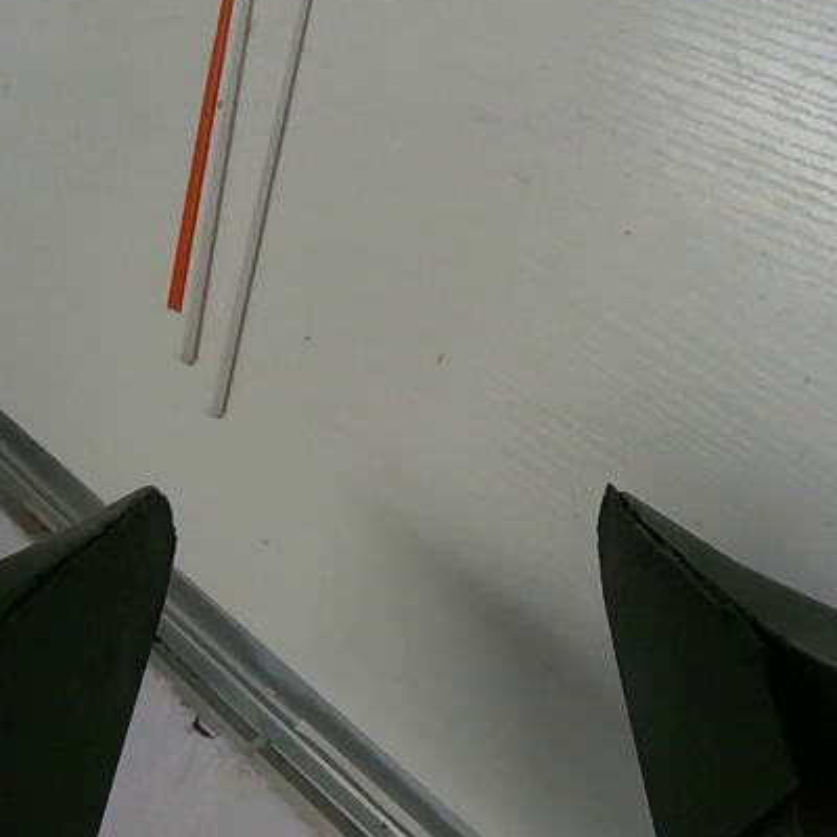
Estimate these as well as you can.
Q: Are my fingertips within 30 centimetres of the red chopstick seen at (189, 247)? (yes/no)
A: Yes.
